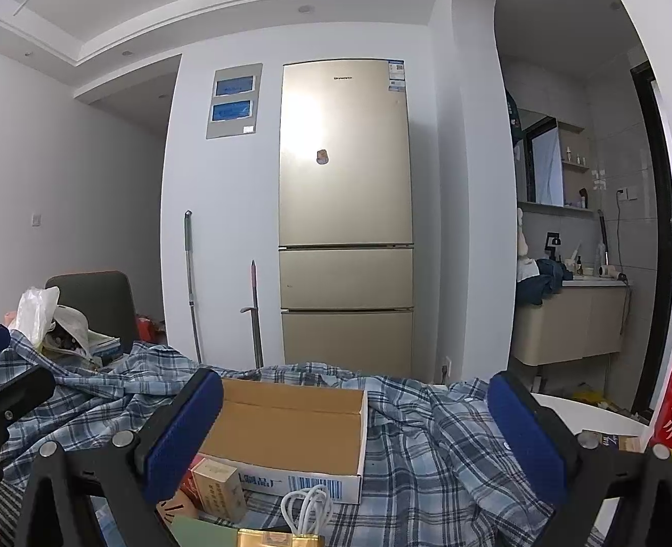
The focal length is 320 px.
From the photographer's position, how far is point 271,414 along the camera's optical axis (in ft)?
1.325

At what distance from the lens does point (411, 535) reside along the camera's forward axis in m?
0.178

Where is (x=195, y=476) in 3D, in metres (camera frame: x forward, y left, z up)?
(0.204, 0.121, -0.168)

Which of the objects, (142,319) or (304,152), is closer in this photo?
(304,152)

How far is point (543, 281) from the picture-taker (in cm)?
116.3

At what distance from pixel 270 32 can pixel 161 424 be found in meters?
2.307

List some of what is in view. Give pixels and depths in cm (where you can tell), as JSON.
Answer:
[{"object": "shirt", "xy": [436, 451], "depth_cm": 29.1}, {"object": "white cable", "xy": [306, 507]}, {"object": "box", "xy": [283, 430], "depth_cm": 36.4}]

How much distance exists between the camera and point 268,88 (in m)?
1.657

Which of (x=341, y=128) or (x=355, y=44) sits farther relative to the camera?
(x=355, y=44)

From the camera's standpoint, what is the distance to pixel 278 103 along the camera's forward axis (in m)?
1.662

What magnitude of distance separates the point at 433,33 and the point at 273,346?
2.143 m

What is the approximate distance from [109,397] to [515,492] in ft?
1.774

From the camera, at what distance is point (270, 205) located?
67.53 inches

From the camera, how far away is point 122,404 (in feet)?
1.202

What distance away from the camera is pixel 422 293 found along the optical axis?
1714 millimetres

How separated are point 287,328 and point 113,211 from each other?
8.544 ft

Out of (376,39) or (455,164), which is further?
(376,39)

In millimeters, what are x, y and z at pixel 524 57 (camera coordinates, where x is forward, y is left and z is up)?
(1481, -1261, 1498)
